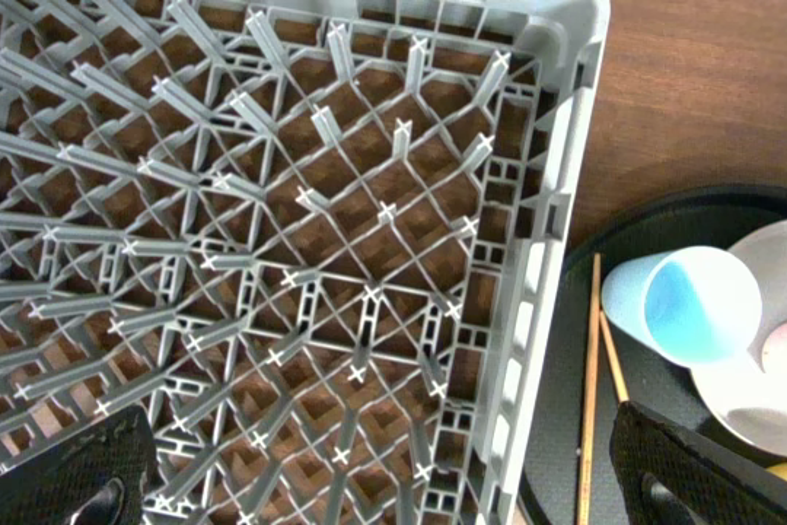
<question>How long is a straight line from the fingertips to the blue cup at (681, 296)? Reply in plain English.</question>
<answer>The blue cup at (681, 296) sits 13.5 in from the gripper's fingertips.</answer>
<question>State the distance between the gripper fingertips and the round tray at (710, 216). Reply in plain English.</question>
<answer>The round tray at (710, 216) is located 15.6 in from the end effector's fingertips.</answer>
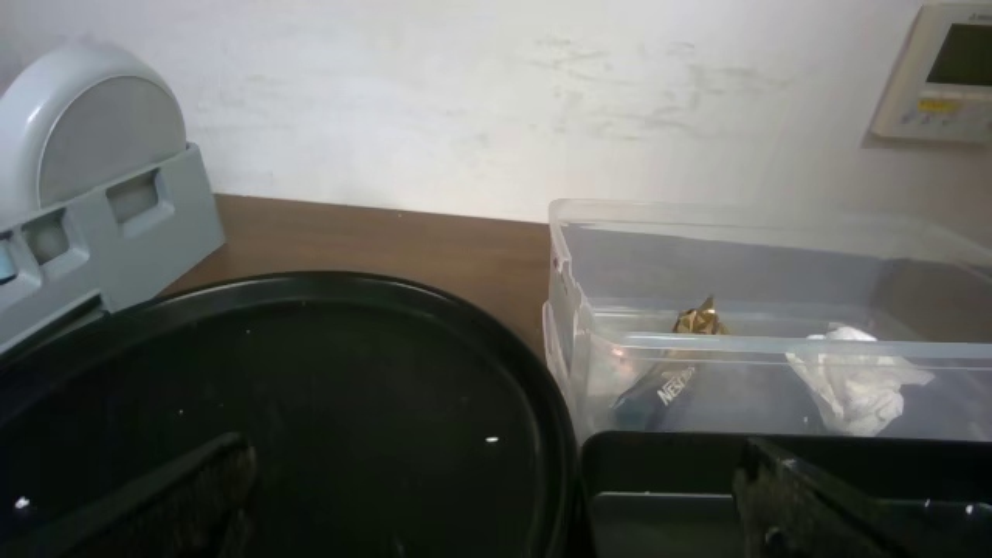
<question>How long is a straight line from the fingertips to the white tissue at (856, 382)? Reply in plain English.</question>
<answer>The white tissue at (856, 382) sits 10.5 in from the gripper's fingertips.</answer>
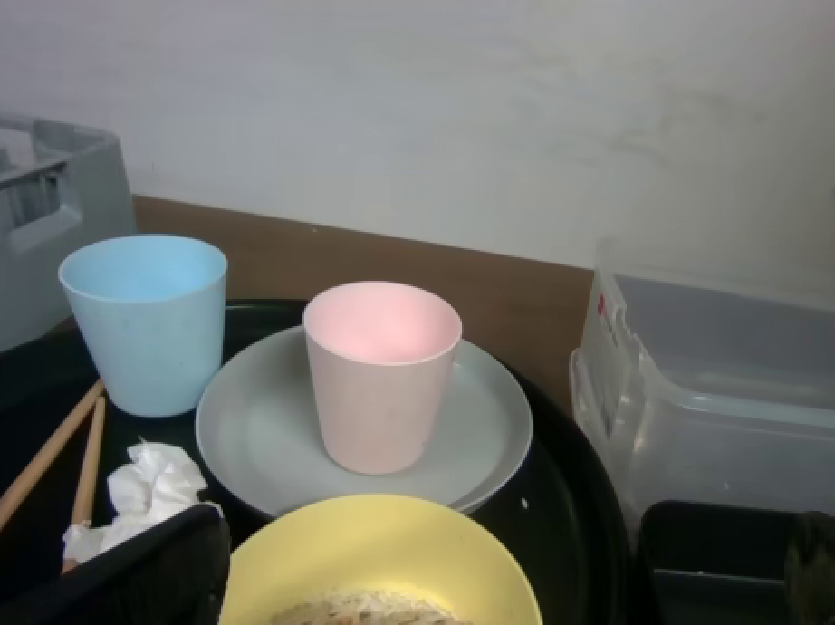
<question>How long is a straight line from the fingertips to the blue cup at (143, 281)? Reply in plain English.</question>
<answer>The blue cup at (143, 281) sits 12.8 in from the gripper's fingertips.</answer>
